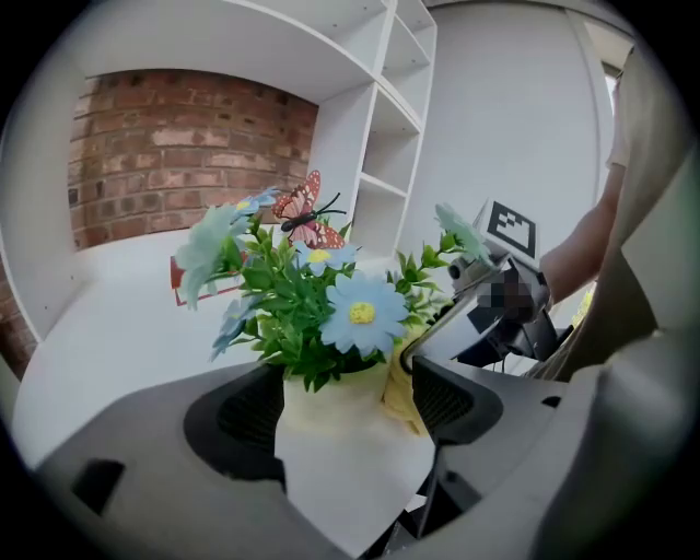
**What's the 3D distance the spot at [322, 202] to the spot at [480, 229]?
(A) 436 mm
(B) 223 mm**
(A)

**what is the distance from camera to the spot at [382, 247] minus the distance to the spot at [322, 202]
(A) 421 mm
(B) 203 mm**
(B)

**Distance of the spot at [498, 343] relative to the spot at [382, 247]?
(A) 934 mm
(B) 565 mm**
(B)

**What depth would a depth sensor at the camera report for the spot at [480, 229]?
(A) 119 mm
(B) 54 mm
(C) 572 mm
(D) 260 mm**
(A)

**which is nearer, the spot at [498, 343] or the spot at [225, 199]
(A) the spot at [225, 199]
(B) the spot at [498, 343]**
(B)

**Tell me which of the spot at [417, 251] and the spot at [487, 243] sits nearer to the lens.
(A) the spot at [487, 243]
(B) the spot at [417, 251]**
(A)

